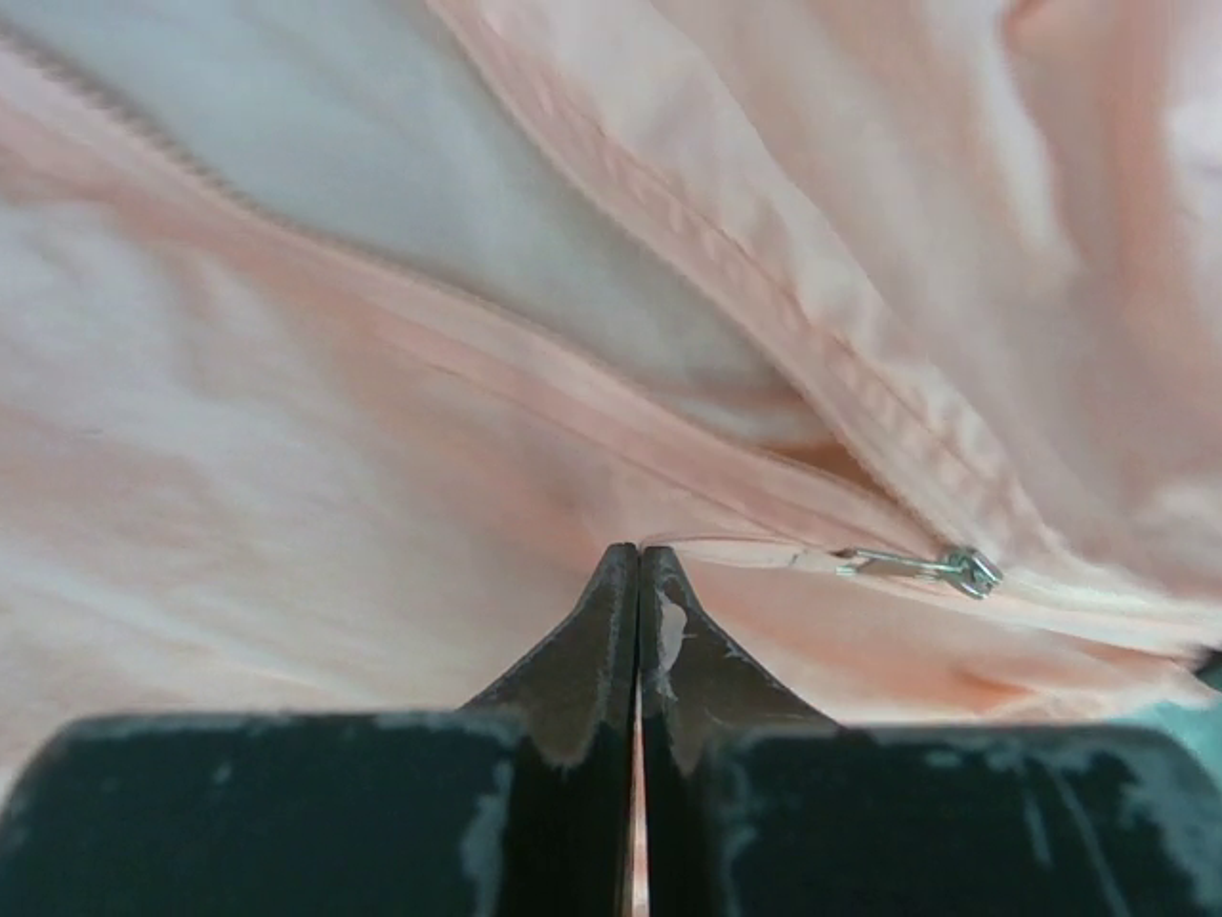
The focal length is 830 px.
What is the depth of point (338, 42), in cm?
14.4
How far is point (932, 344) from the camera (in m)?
0.174
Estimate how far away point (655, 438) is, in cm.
17.5
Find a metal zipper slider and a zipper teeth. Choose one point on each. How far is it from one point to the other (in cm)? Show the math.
Metal zipper slider: pixel (967, 572), depth: about 17.6 cm
Zipper teeth: pixel (100, 96), depth: about 14.2 cm
Offset in the image plane: about 18.5 cm
Depth offset = 17.6 - 14.2 = 3.4 cm
Distance = sqrt(offset in the image plane^2 + depth offset^2) = sqrt(18.5^2 + 3.4^2) = 18.8 cm
